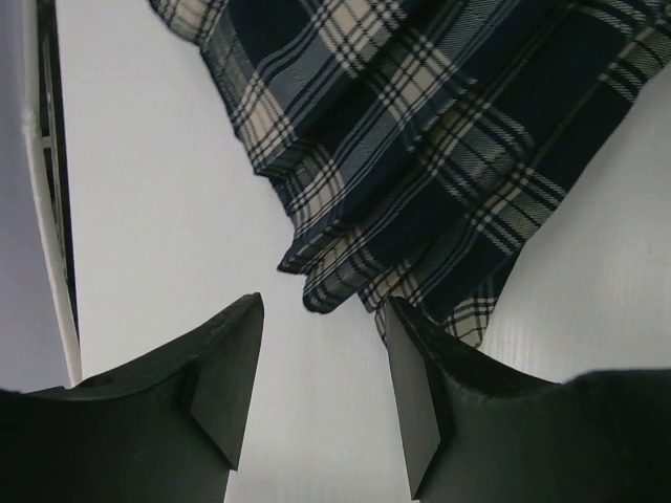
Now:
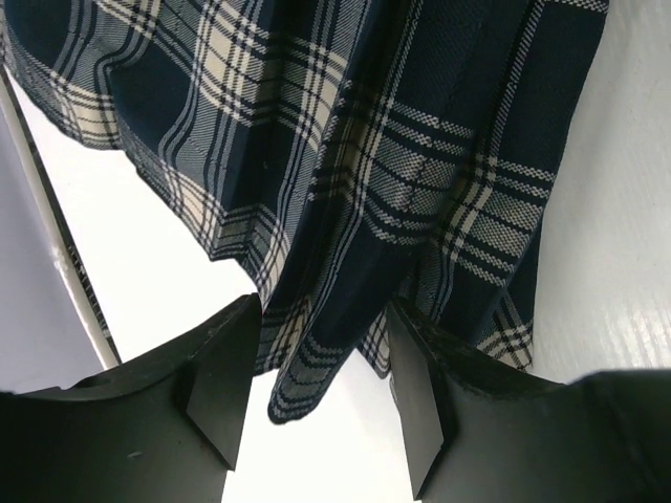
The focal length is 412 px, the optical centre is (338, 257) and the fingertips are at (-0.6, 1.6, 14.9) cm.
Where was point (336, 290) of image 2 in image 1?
[395, 223]
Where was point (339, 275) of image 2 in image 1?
[400, 212]
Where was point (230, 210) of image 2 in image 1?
[300, 137]
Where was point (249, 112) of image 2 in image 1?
[358, 67]
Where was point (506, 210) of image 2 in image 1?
[528, 206]
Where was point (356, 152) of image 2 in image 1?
[442, 130]
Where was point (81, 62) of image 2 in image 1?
out of view
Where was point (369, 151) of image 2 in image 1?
[456, 132]
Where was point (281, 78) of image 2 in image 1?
[385, 51]
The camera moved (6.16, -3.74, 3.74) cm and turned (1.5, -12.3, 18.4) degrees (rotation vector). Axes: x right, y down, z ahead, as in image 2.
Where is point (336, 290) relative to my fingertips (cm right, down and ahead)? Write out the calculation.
Match in image 1: (395, 223)
Lens distortion: small
Without the rotation = (395, 223) rotated by (-1.5, 12.3, -18.4) degrees = (475, 201)
Parallax in x = 475 - 336 = 139 px
Pixels from centre = 475 - 338 = 137 px
Depth = (focal length * move right - pixels from centre * move ahead) / parallax = (412 * 6.16 - 137 * 3.74) / 139 = (2537.92 - 512.38) / 139 = 2025.54 / 139 = 14.6 cm
Right of the camera = (x - centre x) * depth / focal length = (336 - 338) * 14.6 / 412 = -0.1 cm
Down from the camera = (y - centre y) * depth / focal length = (290 - 257) * 14.6 / 412 = 1.2 cm
Offset = (right, down, depth) - fingertips = (-0.1, 1.2, 14.6) - (-0.6, 1.6, 14.9) = (0.5, -0.4, -0.3) cm
Would the fingertips close on that exact spot? yes
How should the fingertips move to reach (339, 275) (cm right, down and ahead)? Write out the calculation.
Match in image 1: (400, 212)
Lens distortion: small
Without the rotation = (400, 212) rotated by (-1.5, 12.3, -18.4) degrees = (476, 188)
Parallax in x = 476 - 339 = 137 px
Pixels from centre = 476 - 338 = 138 px
Depth = (focal length * move right - pixels from centre * move ahead) / parallax = (412 * 6.16 - 138 * 3.74) / 137 = (2537.92 - 516.12) / 137 = 2021.8 / 137 = 14.8 cm
Right of the camera = (x - centre x) * depth / focal length = (339 - 338) * 14.8 / 412 = 0.0 cm
Down from the camera = (y - centre y) * depth / focal length = (275 - 257) * 14.8 / 412 = 0.6 cm
Offset = (right, down, depth) - fingertips = (0.0, 0.6, 14.8) - (-0.6, 1.6, 14.9) = (0.6, -1.0, -0.1) cm
Would the fingertips close on that exact spot? maybe
